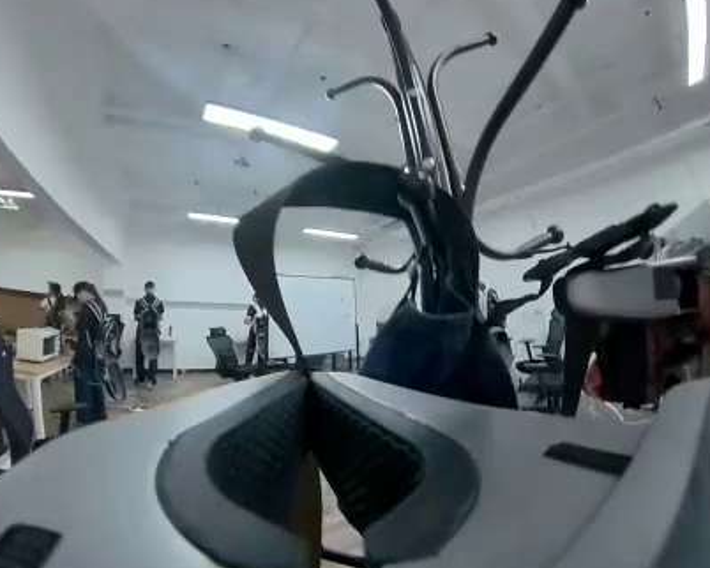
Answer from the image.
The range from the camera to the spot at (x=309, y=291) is 3.1 m.
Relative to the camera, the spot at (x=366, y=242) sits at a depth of 6.2 m.
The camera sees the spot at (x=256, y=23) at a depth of 1.5 m.
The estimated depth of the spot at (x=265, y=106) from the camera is 2.5 m.
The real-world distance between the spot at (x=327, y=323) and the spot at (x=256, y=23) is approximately 3.2 m.
